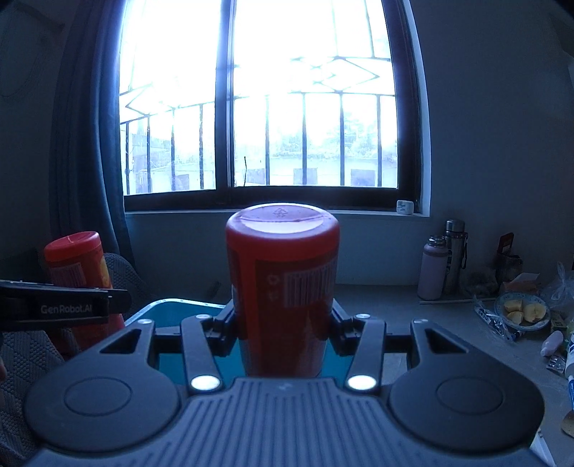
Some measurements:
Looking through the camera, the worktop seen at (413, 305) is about 69.6 centimeters away.
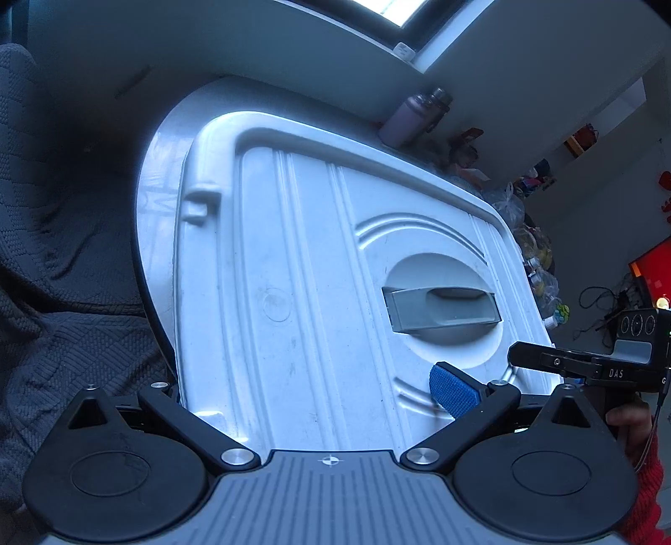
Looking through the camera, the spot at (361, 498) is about 5.0 centimeters away.
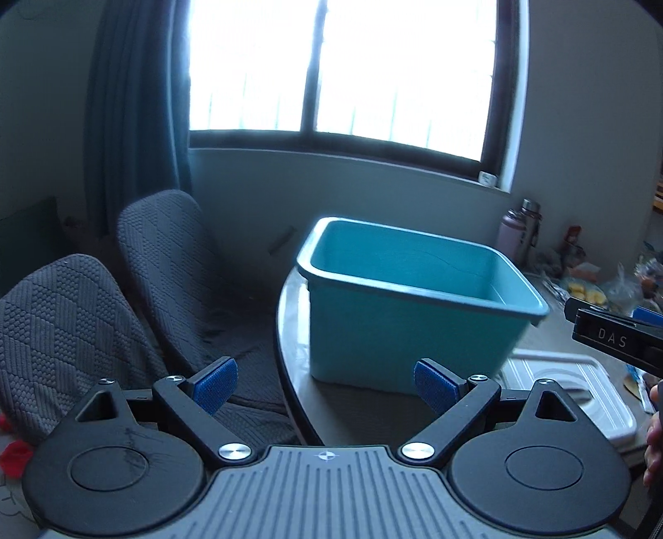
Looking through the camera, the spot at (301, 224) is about 105.7 centimeters away.
